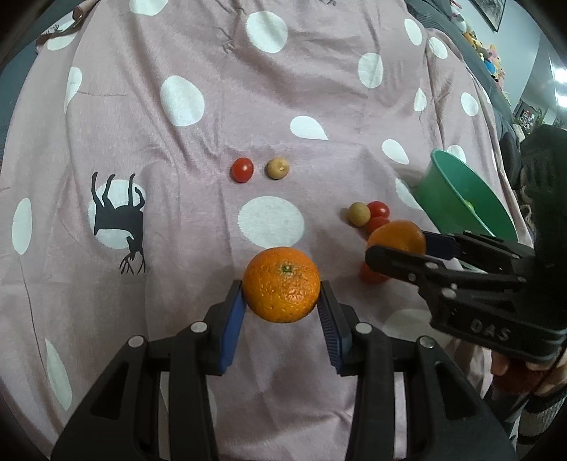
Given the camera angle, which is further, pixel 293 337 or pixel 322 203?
pixel 322 203

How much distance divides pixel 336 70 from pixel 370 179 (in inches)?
7.50

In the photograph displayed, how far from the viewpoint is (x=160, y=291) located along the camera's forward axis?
0.413 feet

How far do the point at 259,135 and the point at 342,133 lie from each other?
0.171 metres

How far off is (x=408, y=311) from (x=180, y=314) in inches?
7.72

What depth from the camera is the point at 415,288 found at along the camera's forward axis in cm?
19.0

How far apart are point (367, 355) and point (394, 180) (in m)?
0.254

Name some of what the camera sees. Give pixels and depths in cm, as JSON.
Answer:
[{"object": "pink dotted cloth", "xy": [198, 149], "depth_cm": 22.6}]

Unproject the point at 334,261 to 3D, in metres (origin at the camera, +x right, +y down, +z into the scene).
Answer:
(0.048, 0.029, 0.203)

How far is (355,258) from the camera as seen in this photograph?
0.684ft

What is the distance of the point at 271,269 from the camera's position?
0.101 meters

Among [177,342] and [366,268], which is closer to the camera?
[177,342]

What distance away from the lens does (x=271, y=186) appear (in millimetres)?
255

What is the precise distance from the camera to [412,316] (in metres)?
0.167

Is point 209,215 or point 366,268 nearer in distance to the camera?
point 366,268

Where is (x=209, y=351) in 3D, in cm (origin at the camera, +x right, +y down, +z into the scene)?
(-2.7, 4.3, 6.7)

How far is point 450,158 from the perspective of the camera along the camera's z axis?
11.00 inches

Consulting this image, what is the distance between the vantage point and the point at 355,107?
332 millimetres
